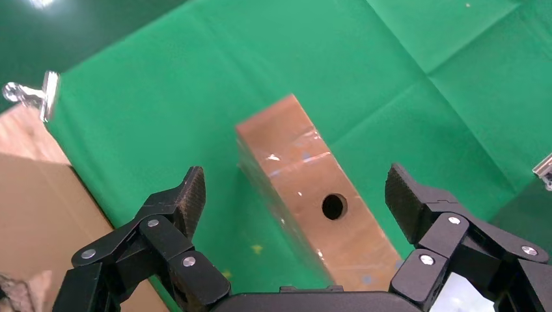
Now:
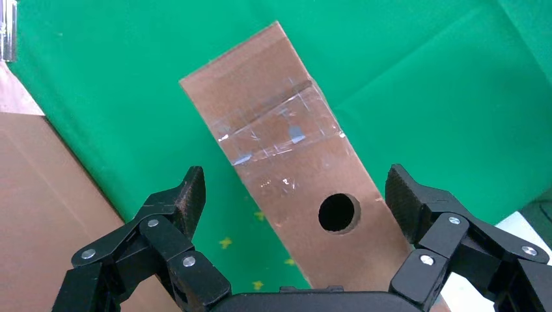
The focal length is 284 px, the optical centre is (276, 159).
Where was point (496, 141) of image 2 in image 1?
[445, 179]
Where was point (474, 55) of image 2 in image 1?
[418, 115]
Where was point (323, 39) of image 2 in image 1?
[305, 103]
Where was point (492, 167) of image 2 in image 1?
hidden
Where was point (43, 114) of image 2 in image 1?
[70, 164]
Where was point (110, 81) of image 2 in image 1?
[132, 135]
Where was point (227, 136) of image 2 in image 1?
[264, 158]
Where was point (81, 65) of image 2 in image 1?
[108, 122]
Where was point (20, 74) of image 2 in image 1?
[54, 130]
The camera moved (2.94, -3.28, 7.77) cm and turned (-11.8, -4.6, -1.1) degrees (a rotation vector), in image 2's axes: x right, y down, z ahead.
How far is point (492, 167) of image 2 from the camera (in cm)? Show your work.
In image 1: hidden, so can't triangulate
Estimated depth ≈ 40.5 cm
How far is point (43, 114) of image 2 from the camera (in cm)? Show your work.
In image 1: (70, 164)
Lens distortion: small
Without the rotation = (70, 164) rotated by (11.8, 4.6, 1.1) degrees = (100, 102)
Parallax in x = 100 − 43 = 57 px
Pixels from centre = 100 − 276 = -176 px
Depth = (focal length × move right − pixels from centre × move ahead) ÷ parallax = (284 × 2.94 − (-176) × 7.77) ÷ 57 = (834.96 − (-1367.52)) ÷ 57 = 2202.48 ÷ 57 = 38.6 cm
